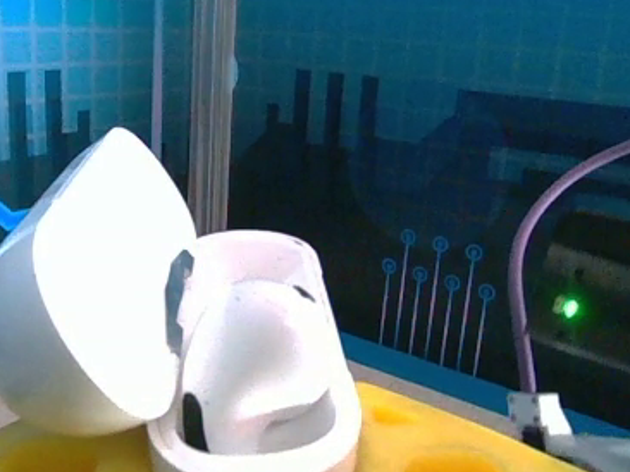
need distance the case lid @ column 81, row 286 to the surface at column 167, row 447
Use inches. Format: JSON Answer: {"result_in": 0.7}
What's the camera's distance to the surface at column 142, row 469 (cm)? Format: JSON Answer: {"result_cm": 6.6}
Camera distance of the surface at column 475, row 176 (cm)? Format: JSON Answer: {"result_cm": 69.7}
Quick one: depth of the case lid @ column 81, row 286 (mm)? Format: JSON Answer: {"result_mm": 59}
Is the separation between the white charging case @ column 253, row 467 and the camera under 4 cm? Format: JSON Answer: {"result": false}
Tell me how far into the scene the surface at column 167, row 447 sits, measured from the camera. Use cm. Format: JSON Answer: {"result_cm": 6.2}
